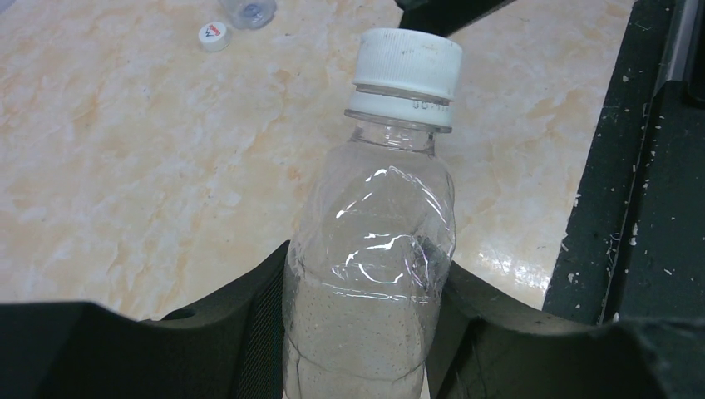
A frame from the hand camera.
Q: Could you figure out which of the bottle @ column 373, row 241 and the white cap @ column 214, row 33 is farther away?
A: the white cap
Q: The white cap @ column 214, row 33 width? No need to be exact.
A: about 33 millimetres
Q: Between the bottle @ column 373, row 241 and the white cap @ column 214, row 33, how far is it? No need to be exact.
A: about 371 millimetres
